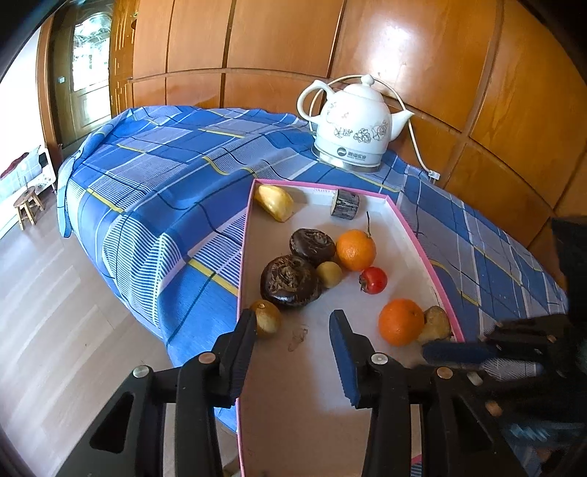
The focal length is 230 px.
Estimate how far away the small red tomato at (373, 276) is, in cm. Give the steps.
Real size ≈ 2.5 cm
Endpoints: (373, 266), (373, 294)
Size in pixels = 294 − 266 = 28 px
Distance from the camera = focal length × real size ÷ size in pixels = 230 × 2.5 ÷ 28 = 20.5 cm
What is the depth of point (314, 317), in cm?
18.3
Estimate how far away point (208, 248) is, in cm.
21.9
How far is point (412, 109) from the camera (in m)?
0.421
